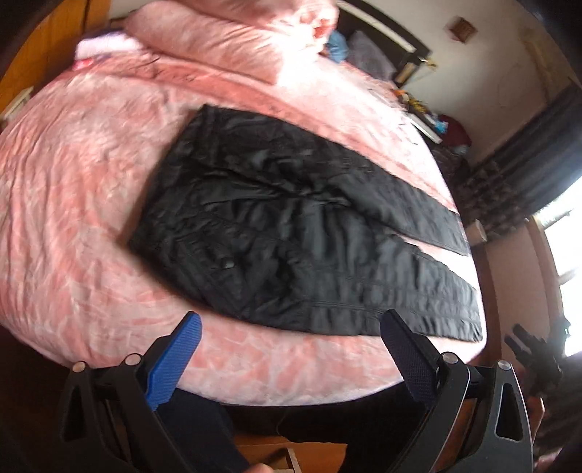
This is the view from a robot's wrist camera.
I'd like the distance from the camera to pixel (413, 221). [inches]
19.3 inches.

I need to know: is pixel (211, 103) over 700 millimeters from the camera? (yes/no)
No.

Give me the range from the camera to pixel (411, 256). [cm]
43.4 centimeters.

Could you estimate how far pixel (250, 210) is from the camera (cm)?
30.1 centimeters.

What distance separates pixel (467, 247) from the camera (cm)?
68.1 centimeters.

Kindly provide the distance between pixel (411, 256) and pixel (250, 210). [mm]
351 millimeters.

